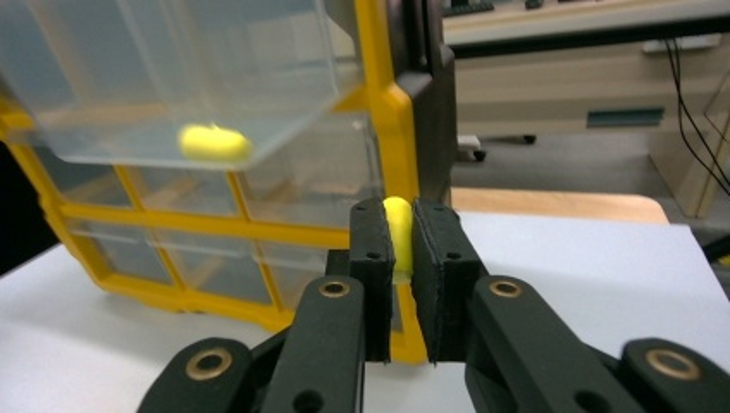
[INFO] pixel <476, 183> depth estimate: 69.4 inches
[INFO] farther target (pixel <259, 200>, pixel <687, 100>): Pixel <687, 100>
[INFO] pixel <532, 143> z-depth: 79.5 inches
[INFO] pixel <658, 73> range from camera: 44.8 inches
